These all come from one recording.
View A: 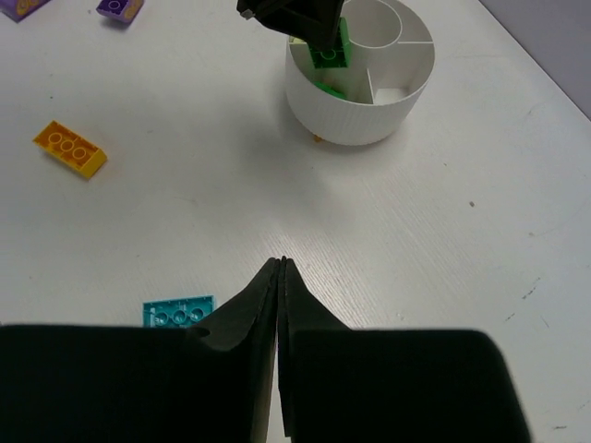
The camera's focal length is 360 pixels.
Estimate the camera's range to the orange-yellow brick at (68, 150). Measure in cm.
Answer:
About 37.5 centimeters from the camera.
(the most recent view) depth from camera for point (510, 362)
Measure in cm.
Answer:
It's roughly 36.1 centimeters from the lens.
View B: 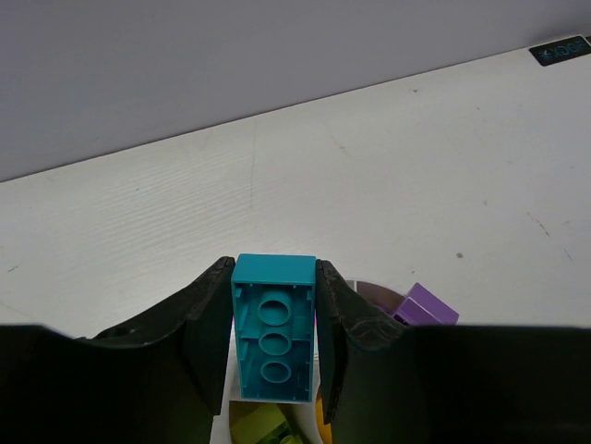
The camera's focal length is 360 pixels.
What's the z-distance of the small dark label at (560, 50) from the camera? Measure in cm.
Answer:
It's about 50.6 centimeters away.
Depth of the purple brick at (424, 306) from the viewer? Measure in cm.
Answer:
The purple brick at (424, 306) sits about 21.8 centimeters away.
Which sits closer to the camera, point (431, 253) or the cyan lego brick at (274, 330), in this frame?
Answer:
It's the cyan lego brick at (274, 330).
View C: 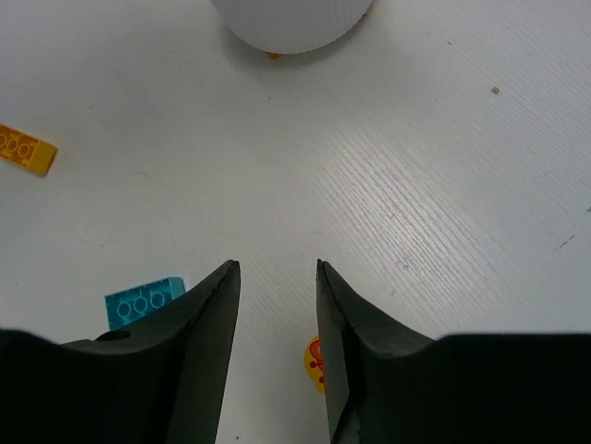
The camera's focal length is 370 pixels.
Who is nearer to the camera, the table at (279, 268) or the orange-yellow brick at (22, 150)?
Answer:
That would be the table.
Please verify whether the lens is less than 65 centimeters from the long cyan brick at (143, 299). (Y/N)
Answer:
Y
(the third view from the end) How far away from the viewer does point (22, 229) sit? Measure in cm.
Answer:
36.6 centimeters.
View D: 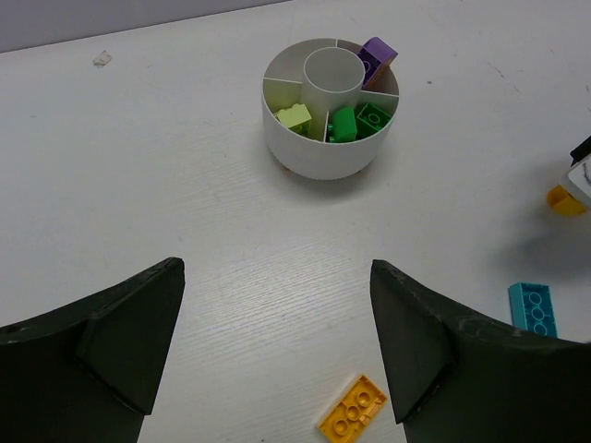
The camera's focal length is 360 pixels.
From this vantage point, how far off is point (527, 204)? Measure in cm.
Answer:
Roughly 44.2 centimeters from the viewpoint.
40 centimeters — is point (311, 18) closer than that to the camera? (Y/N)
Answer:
N
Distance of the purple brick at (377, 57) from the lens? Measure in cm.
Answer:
The depth is 38.4 centimeters.
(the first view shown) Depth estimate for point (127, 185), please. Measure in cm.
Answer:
About 38.9 centimeters from the camera.
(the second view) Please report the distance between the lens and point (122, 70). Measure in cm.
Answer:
The depth is 27.4 centimeters.
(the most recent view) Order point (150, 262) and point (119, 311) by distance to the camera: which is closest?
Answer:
point (119, 311)
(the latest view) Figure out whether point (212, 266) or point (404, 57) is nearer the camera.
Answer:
The nearer one is point (212, 266).
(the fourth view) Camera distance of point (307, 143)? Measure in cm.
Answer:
It's roughly 36.0 centimeters from the lens.
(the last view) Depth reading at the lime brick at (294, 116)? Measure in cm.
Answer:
It's roughly 37.1 centimeters from the lens.
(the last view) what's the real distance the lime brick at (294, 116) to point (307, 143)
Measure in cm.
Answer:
Roughly 3.4 centimeters.
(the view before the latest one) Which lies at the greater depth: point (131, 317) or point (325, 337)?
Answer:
That would be point (131, 317).
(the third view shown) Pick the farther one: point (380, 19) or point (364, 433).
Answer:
Point (380, 19), it's more distant.
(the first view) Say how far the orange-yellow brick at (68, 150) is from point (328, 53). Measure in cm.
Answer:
It comes to 28.2 centimeters.
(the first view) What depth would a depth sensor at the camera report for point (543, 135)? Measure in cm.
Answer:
Depth: 45.3 centimeters.
